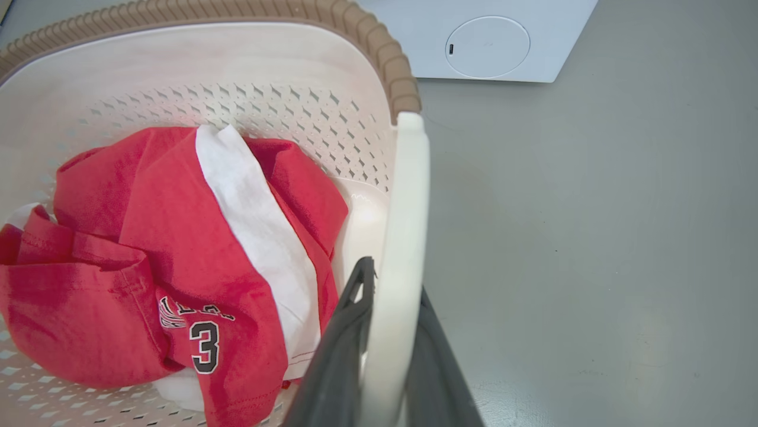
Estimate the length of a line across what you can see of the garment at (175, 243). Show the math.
Actual span ≈ 16.8 cm
Edge pixels: (129, 384), (213, 129)
Span in pixels = √((213 − 129)² + (384 − 129)²) = 268 px
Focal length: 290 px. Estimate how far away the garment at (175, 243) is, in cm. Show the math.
Depth = focal length × actual span / span in pixels = 290 × 16.8 / 268 = 18.2 cm
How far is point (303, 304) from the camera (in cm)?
17.5
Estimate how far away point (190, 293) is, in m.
0.175
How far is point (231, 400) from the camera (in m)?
0.163
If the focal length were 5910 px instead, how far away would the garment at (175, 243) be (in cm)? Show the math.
Depth = focal length × actual span / span in pixels = 5910 × 16.8 / 268 = 370.5 cm
